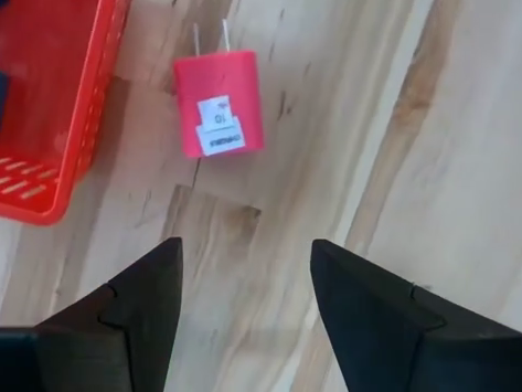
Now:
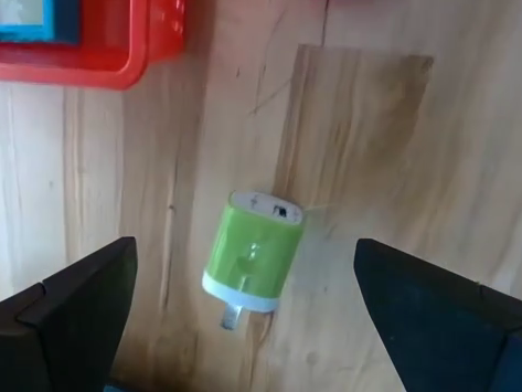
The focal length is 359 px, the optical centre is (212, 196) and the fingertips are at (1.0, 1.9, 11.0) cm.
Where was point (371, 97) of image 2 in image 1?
[222, 229]
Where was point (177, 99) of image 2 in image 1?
[77, 205]
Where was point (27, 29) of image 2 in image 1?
out of view
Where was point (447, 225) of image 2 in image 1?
[263, 324]
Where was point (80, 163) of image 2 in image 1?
out of view
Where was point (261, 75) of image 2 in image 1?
[146, 200]
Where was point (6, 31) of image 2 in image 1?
out of view
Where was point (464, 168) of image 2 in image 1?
[275, 284]
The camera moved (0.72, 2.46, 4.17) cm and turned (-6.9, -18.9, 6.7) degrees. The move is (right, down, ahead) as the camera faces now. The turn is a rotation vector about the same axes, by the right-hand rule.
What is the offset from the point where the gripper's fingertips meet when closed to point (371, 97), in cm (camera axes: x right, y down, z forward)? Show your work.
Same point in image 1: (222, 229)
Lens distortion: small
Without the rotation = (222, 229) rotated by (6.9, 18.9, -6.7) degrees = (347, 177)
Disparity in y = 177 - 97 = 80 px
Pixels from centre = 177 - 196 = -19 px
Depth = (focal length · move down - pixels from centre · move ahead) / disparity = (359 · 2.46 - (-19) · 4.17) / 80 = (883.14 - (-79.23)) / 80 = 962.37 / 80 = 12.0 cm
Right of the camera = (x - centre x) · depth / focal length = (371 - 212) · 12.0 / 359 = 5.3 cm
Down from the camera = (y - centre y) · depth / focal length = (97 - 196) · 12.0 / 359 = -3.3 cm
From the fingertips = (right, down, depth) - fingertips = (5.3, -3.3, 12.0) - (1.0, 1.9, 11.0) = (4.3, -5.2, 1.0) cm
Between the fingers? no
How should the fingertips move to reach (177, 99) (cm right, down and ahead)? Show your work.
Same point in image 1: (77, 205)
Lens distortion: small
Without the rotation = (77, 205) rotated by (6.9, 18.9, -6.7) degrees = (200, 170)
Disparity in y = 170 - 99 = 71 px
Pixels from centre = 170 - 196 = -26 px
Depth = (focal length · move down - pixels from centre · move ahead) / disparity = (359 · 2.46 - (-26) · 4.17) / 71 = (883.14 - (-108.42)) / 71 = 991.56 / 71 = 14.0 cm
Right of the camera = (x - centre x) · depth / focal length = (177 - 212) · 14.0 / 359 = -1.4 cm
Down from the camera = (y - centre y) · depth / focal length = (99 - 196) · 14.0 / 359 = -3.8 cm
From the fingertips = (right, down, depth) - fingertips = (-1.4, -3.8, 14.0) - (1.0, 1.9, 11.0) = (-2.4, -5.7, 3.0) cm
Between the fingers? no
